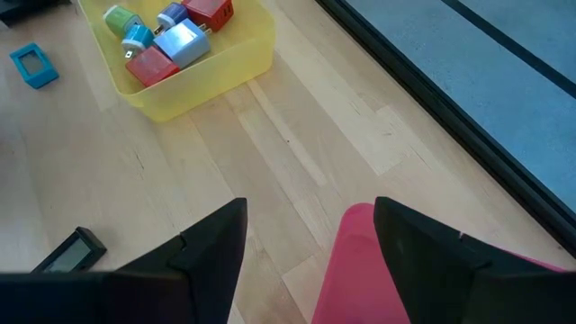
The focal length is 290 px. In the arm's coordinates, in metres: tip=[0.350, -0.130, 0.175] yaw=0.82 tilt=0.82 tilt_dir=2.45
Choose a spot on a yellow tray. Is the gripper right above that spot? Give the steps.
Yellow tray: at (243, 54)
Where the gripper would land: (311, 266)
Error right in the picture ≈ -0.069 m
Error up in the picture ≈ 0.220 m
Picture right, in the arm's axes = (cos(yaw), sin(yaw)) = (cos(0.82), sin(0.82)) = (0.682, 0.731)
Picture up, in the arm's axes = (-sin(yaw), cos(yaw)) = (-0.731, 0.682)
Move = error right × picture right + error up × picture up = -0.069 × (0.682, 0.731) + 0.220 × (-0.731, 0.682) = (-0.208, 0.100) m
Goal = tip + move = (0.350, -0.130) + (-0.208, 0.100) = (0.142, -0.030) m
Distance to move = √((-0.208)² + 0.100²) = 0.231 m
Lined up (within 0.02 m)? 0.231 ≥ 0.02, so no
